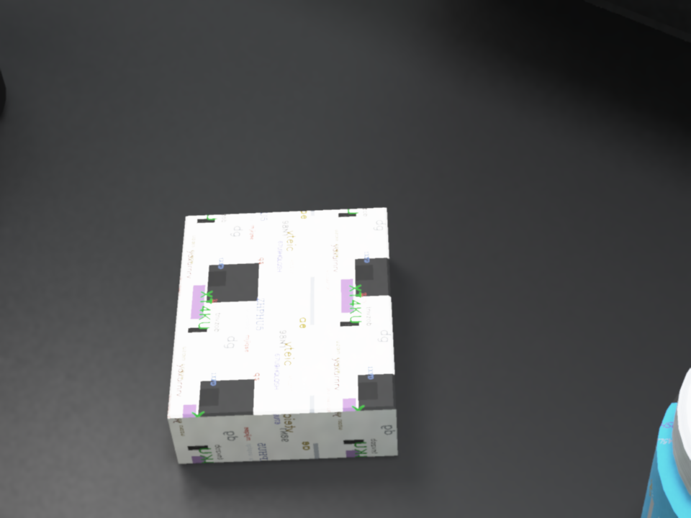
From where the picture was taken, the box @ x=283, y=338 is about 46 cm away.
The distance of the box @ x=283, y=338 from the spot at x=378, y=70 is about 18 cm.
The vector from the spot at x=199, y=360 to the spot at x=669, y=19 has a length of 27 cm.
distance from the spot at x=369, y=421 to the spot at x=274, y=411 is roughly 3 cm
